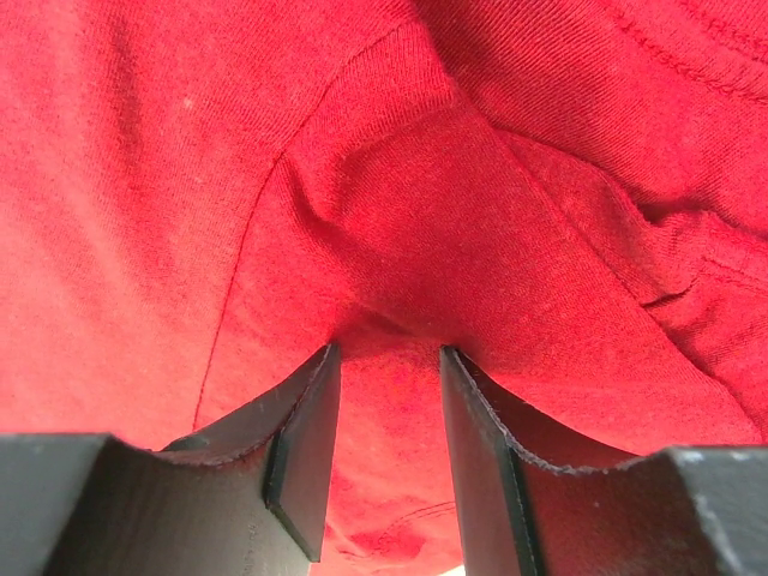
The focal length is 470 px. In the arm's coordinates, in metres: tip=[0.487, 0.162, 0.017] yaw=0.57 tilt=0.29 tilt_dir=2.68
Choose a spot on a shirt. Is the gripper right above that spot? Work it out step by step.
Shirt: pixel (396, 216)
Going straight down, the gripper lands at: (389, 352)
Error right in the image ≈ 0.004 m
Error up in the image ≈ 0.050 m
Image right, in the arm's axes = (cos(yaw), sin(yaw)) = (cos(0.57), sin(0.57)) = (0.842, 0.540)
Image up, in the arm's axes = (-sin(yaw), cos(yaw)) = (-0.540, 0.842)
Move = error right × image right + error up × image up = 0.004 × (0.842, 0.540) + 0.050 × (-0.540, 0.842) = (-0.024, 0.044) m
Goal = tip + move = (0.487, 0.162) + (-0.024, 0.044) = (0.463, 0.206) m
Length of the move = √((-0.024)² + 0.044²) = 0.050 m
Lined up (within 0.02 m)? 0.050 ≥ 0.02, so no
